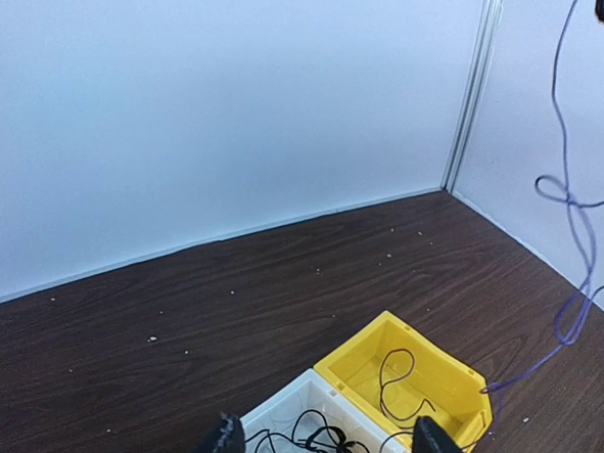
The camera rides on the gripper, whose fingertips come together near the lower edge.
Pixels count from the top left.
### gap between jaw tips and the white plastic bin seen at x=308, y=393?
Around 9.7 inches.

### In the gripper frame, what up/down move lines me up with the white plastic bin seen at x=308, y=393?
Down by 6.7 inches.

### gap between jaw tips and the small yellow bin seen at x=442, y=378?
Around 12.1 inches.

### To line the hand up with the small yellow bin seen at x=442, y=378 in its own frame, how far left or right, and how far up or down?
Right by 5.1 inches, down by 7.4 inches.

